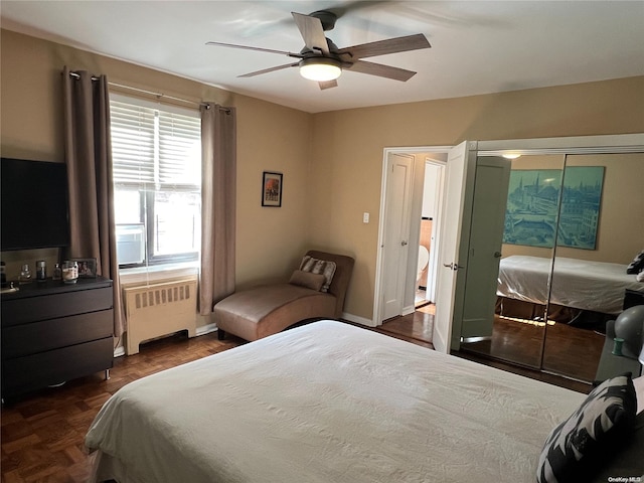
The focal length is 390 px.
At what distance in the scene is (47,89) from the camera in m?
2.84

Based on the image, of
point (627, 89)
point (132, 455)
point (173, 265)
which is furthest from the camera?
point (173, 265)

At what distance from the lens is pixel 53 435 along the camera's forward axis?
233 cm

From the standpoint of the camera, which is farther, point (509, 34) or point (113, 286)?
point (113, 286)

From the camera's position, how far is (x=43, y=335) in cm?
261

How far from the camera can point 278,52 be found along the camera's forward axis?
210 centimetres

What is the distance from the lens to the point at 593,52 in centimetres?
257

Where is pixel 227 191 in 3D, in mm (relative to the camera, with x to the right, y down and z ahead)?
(-978, -518, 4027)

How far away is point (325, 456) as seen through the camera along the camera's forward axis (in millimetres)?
1341

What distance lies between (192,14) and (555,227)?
318cm

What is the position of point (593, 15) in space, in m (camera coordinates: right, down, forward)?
(1.45, -1.21, 2.07)

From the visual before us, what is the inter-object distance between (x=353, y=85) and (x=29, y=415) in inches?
140

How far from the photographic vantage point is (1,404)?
99.7 inches

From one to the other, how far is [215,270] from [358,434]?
284 cm

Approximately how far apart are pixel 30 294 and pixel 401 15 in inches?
113

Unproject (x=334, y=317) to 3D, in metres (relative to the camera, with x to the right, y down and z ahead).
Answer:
(0.14, 0.86, 4.39)

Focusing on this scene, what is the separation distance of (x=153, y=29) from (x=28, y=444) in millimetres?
2635

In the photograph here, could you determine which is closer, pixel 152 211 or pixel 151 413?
pixel 151 413

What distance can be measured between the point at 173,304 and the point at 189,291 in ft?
0.65

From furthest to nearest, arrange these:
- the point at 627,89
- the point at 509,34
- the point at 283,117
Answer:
the point at 283,117
the point at 627,89
the point at 509,34

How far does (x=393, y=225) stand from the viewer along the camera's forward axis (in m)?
4.65

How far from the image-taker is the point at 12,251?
8.70 feet

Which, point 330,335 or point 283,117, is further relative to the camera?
point 283,117
